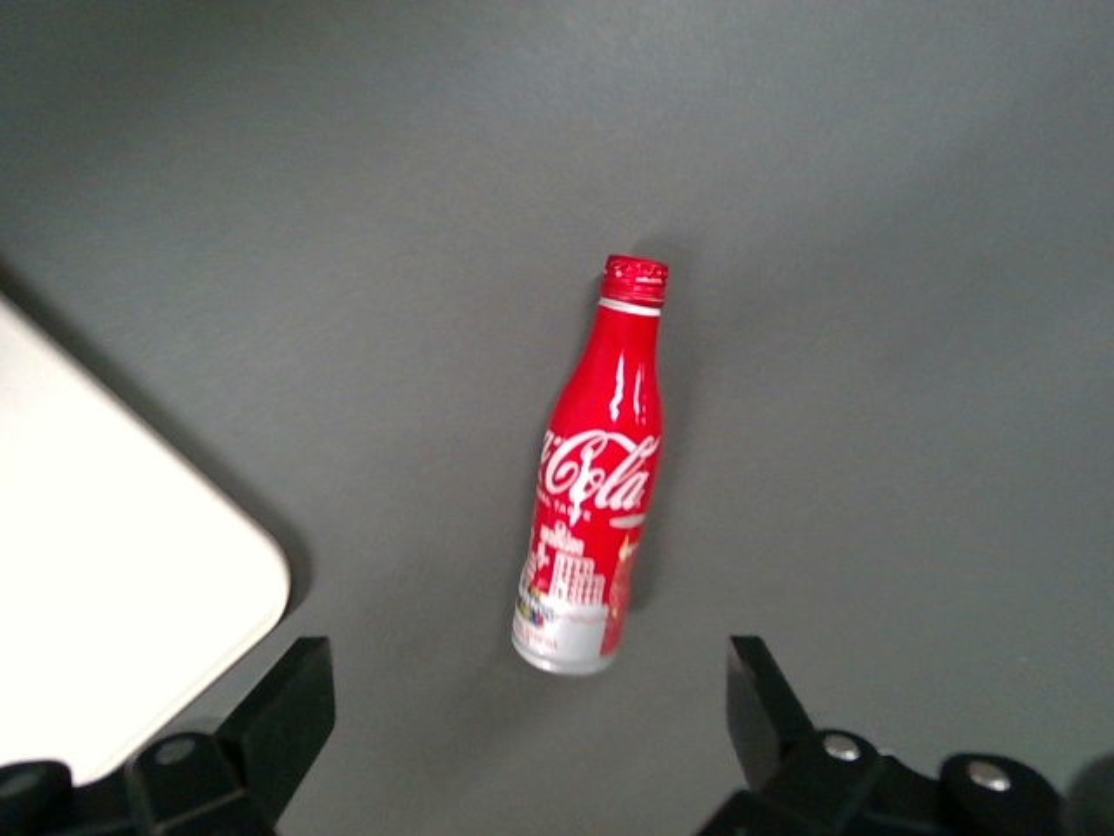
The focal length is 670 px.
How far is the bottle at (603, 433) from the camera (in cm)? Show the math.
Physical span ≈ 18.0 cm
Edge pixels: (559, 673), (636, 259)
Apparent span = √((636 − 559)² + (673 − 259)²) = 421 px
Distance = focal length × physical span / apparent span = 670 × 18.0 / 421 = 28.6 cm
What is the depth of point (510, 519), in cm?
33.3
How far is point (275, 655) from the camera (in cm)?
34.3
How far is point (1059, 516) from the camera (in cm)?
35.1
